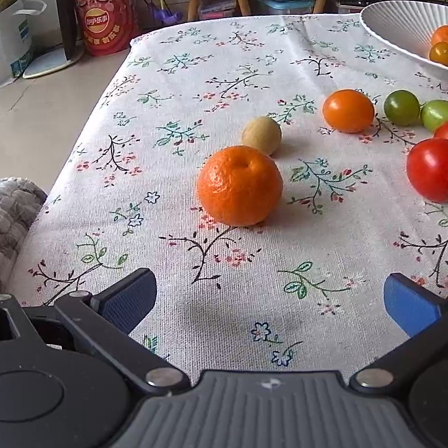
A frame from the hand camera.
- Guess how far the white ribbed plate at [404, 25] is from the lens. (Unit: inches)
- 14 in.
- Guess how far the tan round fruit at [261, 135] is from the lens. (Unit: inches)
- 9 in.
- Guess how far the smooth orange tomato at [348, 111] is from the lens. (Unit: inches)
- 9 in.
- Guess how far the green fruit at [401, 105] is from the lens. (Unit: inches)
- 9 in.
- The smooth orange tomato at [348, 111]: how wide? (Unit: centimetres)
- 4 cm.
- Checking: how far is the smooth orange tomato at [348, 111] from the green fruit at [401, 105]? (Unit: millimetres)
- 44 mm.
